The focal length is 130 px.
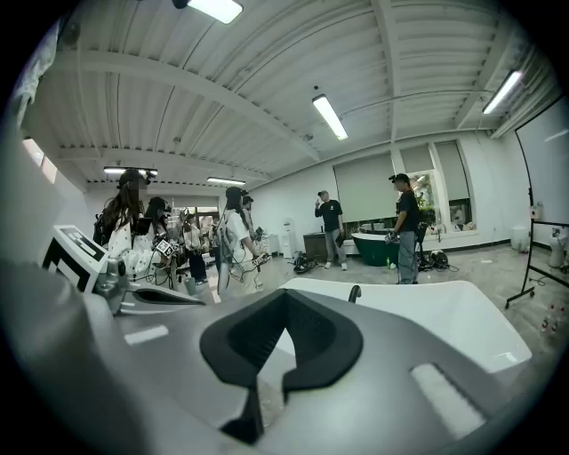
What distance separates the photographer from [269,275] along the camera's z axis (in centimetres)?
264.1

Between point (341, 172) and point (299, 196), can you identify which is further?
point (299, 196)

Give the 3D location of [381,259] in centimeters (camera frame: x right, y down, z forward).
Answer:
(174.4, 69.2, 216.5)

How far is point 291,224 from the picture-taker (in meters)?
3.876

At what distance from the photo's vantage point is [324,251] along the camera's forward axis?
2949 mm

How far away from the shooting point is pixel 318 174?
3.403 meters

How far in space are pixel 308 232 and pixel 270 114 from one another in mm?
2864

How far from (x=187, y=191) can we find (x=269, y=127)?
3.432 meters

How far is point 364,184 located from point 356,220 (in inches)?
35.45

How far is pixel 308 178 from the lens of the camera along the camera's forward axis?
11.701ft

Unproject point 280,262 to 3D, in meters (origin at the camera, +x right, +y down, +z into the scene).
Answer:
(-0.216, 1.053, 3.465)

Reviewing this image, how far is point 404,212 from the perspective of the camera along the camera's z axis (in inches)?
49.34

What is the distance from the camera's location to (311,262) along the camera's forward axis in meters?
2.875

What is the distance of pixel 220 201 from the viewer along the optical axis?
13.929ft

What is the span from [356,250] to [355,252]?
0.237ft

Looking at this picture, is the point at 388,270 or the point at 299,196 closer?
the point at 388,270

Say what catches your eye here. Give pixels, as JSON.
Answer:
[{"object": "curved spout", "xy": [355, 292]}]

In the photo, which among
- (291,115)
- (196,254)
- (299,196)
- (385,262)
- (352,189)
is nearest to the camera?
(291,115)
